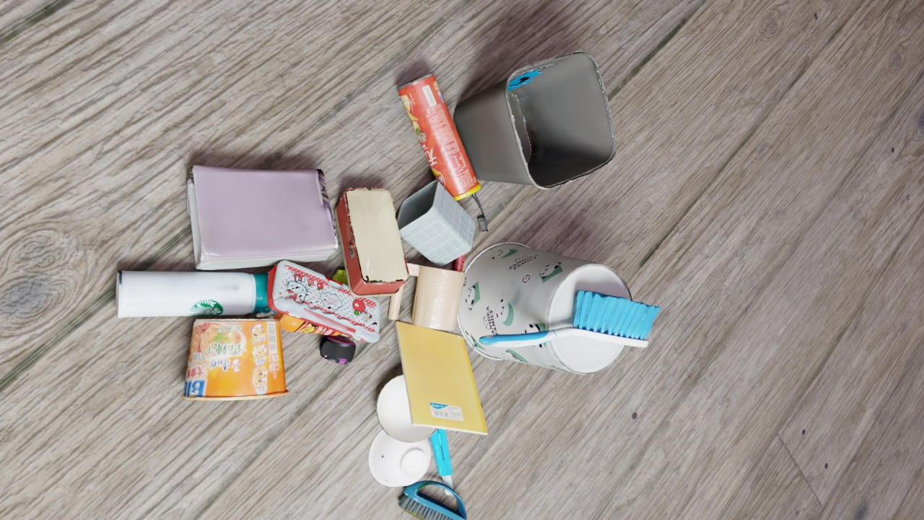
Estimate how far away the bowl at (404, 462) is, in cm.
115.7
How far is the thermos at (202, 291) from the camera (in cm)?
97.1
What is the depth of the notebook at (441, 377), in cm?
112.9
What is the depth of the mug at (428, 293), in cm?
115.7
